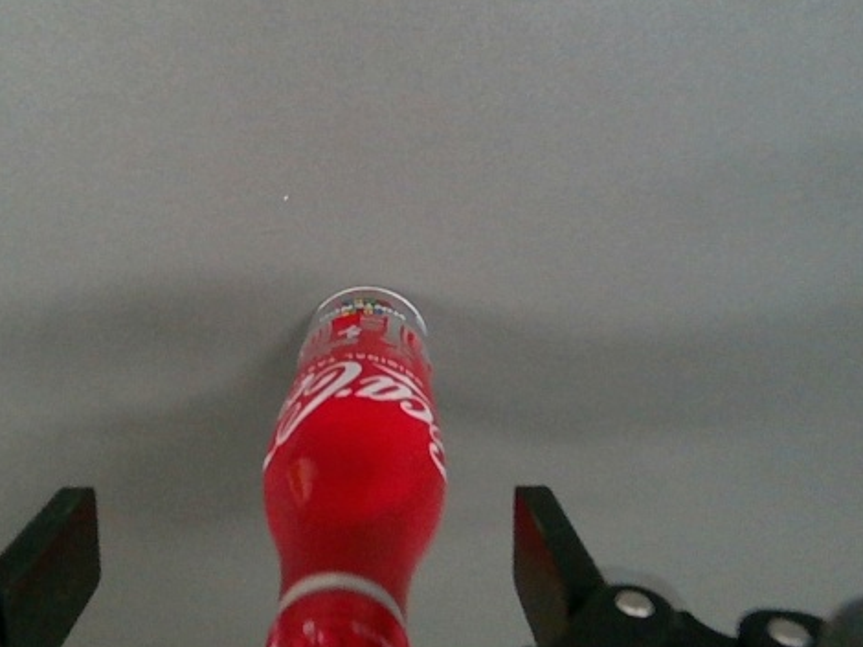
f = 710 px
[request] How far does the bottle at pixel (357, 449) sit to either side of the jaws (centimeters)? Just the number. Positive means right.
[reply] 1.3
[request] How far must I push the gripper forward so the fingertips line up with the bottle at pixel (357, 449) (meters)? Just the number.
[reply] 0.013
